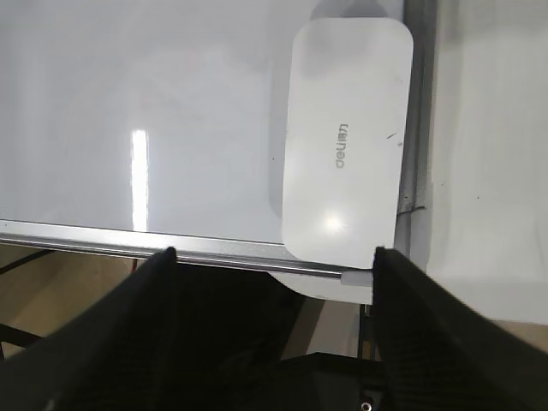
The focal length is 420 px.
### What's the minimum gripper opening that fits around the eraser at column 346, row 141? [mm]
approximately 61 mm

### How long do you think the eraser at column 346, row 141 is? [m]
approximately 0.133 m

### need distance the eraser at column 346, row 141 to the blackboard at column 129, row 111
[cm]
approximately 15.8 cm

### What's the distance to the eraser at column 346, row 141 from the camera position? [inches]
approximately 8.7 in

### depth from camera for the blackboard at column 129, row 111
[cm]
approximately 29.1 cm

